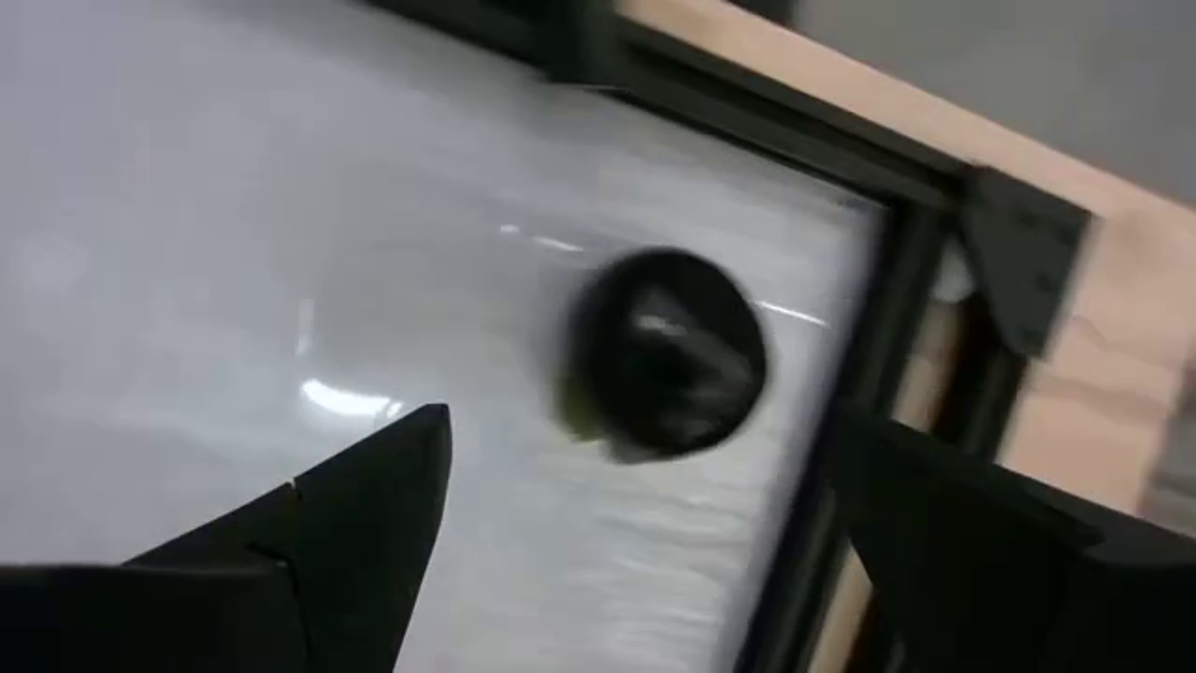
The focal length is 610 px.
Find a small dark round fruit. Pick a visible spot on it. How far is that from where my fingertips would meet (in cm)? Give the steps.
Where the fingertips would meet: pixel (651, 435), depth ~ 10.9 cm
Small dark round fruit: pixel (668, 356), depth ~ 17.5 cm
Forward = object depth - fingertip depth = 17.5 - 10.9 = 6.6 cm
Right of the fingertips ~ 1.1 cm
Down from the fingertips ~ -1.2 cm
Straight-line distance = sqrt(forward**2 + right**2 + down**2) = sqrt(6.6**2 + 1.1**2 + (-1.2)**2) = 6.8 cm
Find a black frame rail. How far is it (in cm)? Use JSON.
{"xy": [879, 374], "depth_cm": 22.7}
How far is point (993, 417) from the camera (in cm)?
23.6
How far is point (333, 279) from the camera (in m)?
0.193
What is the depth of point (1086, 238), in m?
0.229
